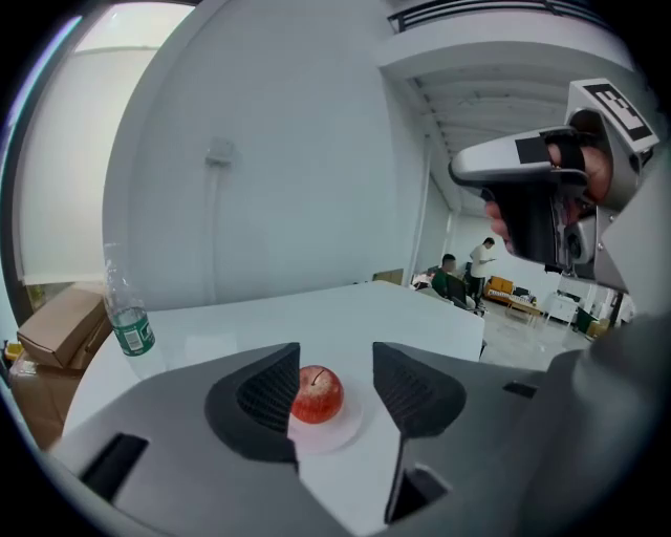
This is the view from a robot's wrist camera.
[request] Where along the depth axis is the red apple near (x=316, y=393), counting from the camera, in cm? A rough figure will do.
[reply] 16 centimeters
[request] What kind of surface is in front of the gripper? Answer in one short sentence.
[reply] It is a smooth white tabletop.
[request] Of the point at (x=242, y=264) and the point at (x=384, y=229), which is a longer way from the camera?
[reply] the point at (x=384, y=229)
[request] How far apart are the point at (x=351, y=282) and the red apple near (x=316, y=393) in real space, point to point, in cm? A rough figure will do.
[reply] 93 centimeters
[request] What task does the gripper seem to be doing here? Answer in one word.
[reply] Grasping
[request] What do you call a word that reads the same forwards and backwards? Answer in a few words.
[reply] A palindrome
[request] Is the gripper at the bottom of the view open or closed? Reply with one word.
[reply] Open
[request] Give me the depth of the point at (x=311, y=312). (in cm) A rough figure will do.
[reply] 50 centimeters
